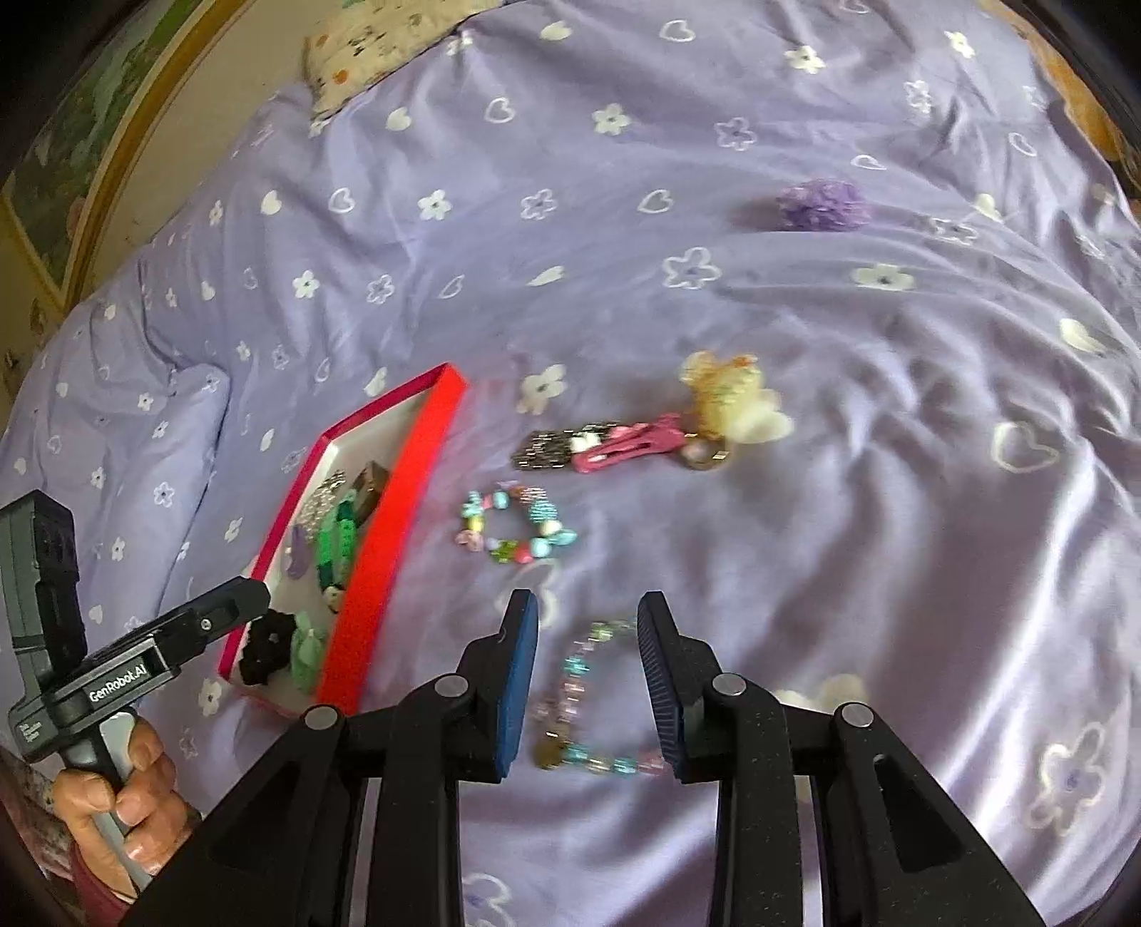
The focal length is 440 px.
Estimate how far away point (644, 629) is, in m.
0.109
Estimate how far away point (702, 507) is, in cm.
19.1
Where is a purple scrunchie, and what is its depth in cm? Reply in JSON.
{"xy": [818, 204], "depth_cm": 24.5}
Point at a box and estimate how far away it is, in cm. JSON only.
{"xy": [410, 446], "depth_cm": 28.5}
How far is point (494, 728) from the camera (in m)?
0.068
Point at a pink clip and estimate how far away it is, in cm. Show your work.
Location: (659, 436)
Edges: (571, 459), (680, 429)
Apparent size = sqrt((680 - 571)**2 + (459 - 429)**2) = 113 px
Physical size ~ 5.9 cm
Distance from the camera = focal length * physical size / apparent size = 440 * 5.9 / 113 = 23.0 cm
